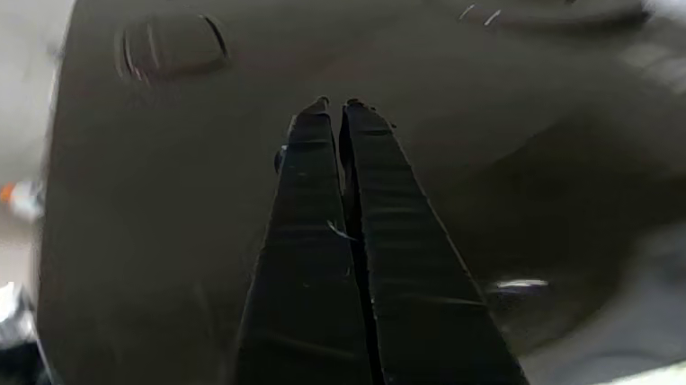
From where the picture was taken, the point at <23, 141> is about 128.1 centimetres away.
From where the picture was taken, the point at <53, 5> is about 112.4 centimetres away.
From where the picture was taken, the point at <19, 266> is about 115.6 centimetres away.
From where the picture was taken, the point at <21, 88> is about 120.8 centimetres away.
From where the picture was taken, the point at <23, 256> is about 117.7 centimetres away.
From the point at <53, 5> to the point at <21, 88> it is 21.1 centimetres.
